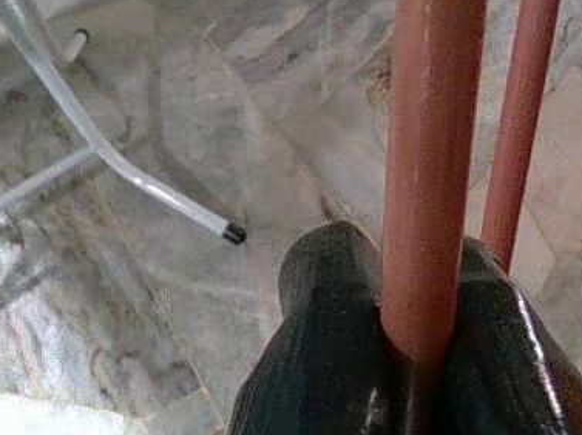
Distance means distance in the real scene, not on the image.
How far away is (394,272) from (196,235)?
906 millimetres

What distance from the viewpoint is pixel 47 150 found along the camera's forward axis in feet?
3.588

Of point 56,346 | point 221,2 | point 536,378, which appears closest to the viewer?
point 536,378

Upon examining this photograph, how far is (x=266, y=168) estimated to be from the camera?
3.300 ft

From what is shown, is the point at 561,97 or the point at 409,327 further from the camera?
the point at 561,97

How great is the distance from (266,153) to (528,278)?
449 mm

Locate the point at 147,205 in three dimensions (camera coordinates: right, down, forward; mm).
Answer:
(-221, -17, 1002)

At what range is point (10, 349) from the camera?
0.909m

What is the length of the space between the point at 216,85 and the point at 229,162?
6.94 inches

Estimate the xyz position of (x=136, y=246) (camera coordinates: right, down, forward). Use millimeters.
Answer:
(-229, 43, 965)

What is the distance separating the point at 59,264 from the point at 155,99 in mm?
334

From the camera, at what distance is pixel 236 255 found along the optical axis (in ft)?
3.049

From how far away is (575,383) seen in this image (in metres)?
0.060

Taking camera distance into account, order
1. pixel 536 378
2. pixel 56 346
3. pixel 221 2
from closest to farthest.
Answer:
pixel 536 378, pixel 56 346, pixel 221 2

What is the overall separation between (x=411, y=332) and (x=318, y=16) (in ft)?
3.878

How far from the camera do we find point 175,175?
102.5 cm

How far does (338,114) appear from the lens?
1.044m

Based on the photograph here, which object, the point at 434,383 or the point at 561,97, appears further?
the point at 561,97

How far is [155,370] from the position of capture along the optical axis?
2.811 ft

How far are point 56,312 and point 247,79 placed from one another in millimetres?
496

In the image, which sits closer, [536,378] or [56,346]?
[536,378]

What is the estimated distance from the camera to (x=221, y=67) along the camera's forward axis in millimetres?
1144

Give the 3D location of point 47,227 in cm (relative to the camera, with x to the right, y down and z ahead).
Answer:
(-37.5, 1.6, 101.0)
